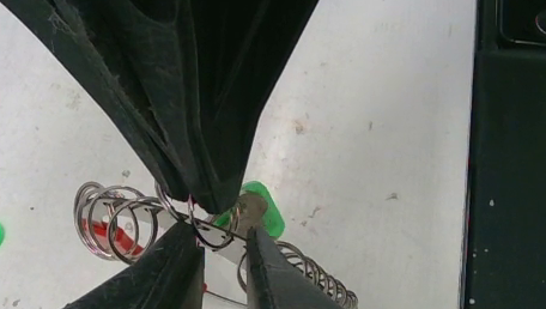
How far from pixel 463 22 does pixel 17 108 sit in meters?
0.31

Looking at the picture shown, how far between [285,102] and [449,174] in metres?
0.11

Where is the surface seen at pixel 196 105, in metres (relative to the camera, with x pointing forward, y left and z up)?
(0.104, 0.015, 0.010)

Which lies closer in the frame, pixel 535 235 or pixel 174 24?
pixel 174 24

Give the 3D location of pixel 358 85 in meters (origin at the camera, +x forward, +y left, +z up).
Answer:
(0.338, -0.054, 0.044)

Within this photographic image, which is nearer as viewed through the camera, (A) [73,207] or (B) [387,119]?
(A) [73,207]

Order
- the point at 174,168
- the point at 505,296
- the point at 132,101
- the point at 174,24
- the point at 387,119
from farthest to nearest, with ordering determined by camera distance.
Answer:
the point at 387,119 → the point at 505,296 → the point at 174,168 → the point at 132,101 → the point at 174,24

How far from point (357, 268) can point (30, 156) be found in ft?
0.70

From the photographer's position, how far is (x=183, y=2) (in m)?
0.08

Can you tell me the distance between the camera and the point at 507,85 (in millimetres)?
328

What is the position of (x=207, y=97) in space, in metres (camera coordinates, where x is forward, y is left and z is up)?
(0.108, 0.014, 0.012)

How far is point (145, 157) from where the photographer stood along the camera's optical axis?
128 millimetres

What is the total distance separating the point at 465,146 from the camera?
1.004ft

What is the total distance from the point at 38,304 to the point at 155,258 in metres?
0.19

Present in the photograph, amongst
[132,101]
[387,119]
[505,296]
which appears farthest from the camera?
[387,119]

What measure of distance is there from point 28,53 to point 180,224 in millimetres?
302

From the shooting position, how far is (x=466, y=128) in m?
0.31

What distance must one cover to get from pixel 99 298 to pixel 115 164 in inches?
9.37

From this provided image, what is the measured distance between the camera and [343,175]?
0.982ft

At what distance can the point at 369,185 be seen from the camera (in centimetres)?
29.5

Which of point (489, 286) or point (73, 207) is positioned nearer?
point (489, 286)

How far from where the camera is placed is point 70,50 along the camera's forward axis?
0.337 feet

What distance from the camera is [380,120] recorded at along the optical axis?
1.051ft
